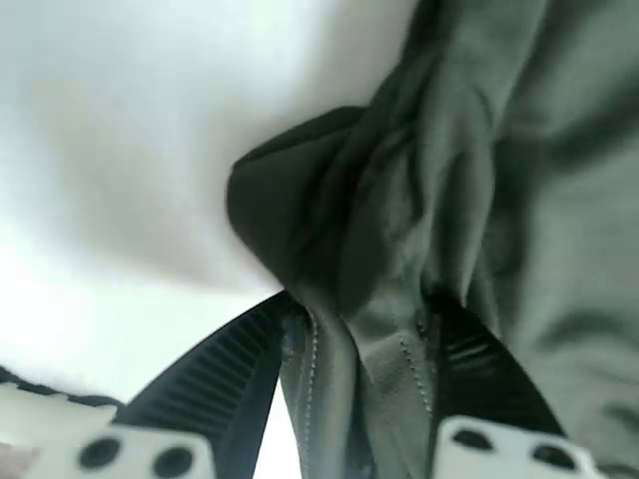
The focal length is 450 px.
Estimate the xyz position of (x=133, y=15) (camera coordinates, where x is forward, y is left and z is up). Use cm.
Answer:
(8.8, 3.8, 4.4)

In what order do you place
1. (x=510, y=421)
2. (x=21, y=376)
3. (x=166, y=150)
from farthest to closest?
(x=21, y=376) > (x=166, y=150) > (x=510, y=421)

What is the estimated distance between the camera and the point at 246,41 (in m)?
0.090

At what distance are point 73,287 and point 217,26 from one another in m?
0.078

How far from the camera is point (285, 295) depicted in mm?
119

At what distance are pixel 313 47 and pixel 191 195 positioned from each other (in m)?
0.043

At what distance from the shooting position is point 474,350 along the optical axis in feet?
0.325

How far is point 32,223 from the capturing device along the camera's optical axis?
11.2 cm

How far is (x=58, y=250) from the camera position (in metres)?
0.115

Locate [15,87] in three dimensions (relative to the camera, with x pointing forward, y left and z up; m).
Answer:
(0.096, 0.067, 0.033)

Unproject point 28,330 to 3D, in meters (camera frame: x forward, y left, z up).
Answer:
(0.128, 0.085, -0.026)

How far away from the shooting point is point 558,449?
0.241 ft

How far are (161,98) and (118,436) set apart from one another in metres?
0.066

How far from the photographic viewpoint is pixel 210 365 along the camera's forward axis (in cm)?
9.6

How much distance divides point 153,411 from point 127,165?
0.054m

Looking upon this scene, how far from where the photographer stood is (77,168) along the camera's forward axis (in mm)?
104

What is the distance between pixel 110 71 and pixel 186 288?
0.054 m

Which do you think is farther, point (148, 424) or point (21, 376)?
point (21, 376)

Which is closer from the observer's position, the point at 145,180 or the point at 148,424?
the point at 148,424

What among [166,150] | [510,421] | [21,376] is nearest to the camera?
[510,421]

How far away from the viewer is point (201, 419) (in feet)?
0.273
